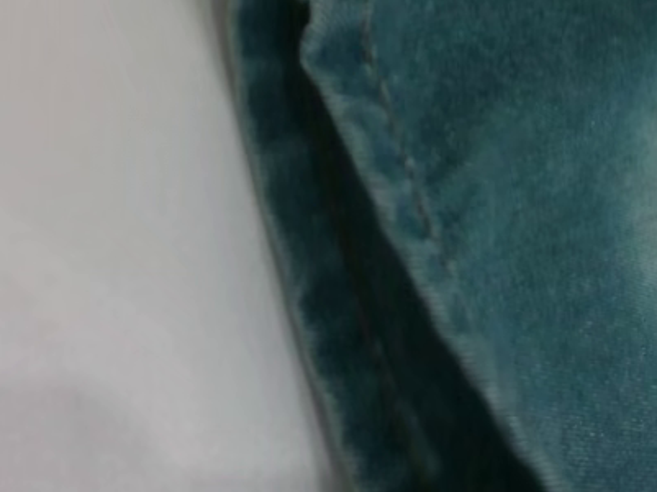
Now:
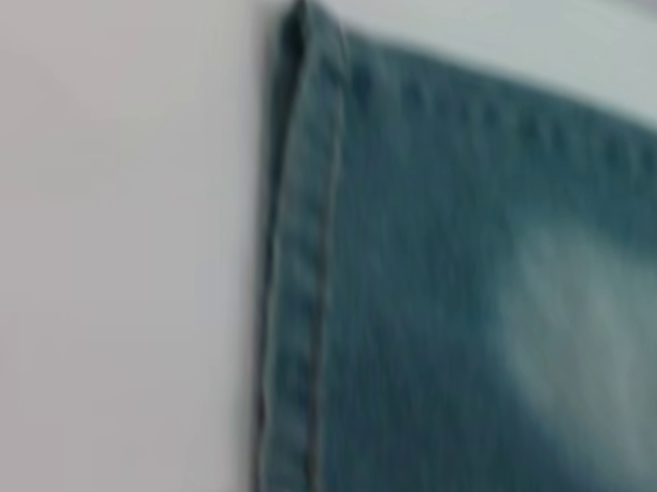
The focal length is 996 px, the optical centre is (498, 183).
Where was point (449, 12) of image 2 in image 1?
out of view
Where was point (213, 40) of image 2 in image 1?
out of view
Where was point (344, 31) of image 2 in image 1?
out of view
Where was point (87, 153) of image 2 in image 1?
out of view
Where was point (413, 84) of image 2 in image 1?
out of view
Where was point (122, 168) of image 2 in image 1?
out of view
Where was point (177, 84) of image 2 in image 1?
out of view
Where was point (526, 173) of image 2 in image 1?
out of view
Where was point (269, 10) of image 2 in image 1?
out of view
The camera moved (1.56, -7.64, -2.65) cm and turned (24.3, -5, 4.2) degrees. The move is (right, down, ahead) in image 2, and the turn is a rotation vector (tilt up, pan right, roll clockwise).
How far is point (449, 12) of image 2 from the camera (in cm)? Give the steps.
In image 1: out of view, so can't triangulate
Estimated depth: about 35.9 cm
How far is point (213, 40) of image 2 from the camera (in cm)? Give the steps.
In image 1: out of view, so can't triangulate
Estimated depth: about 28.0 cm
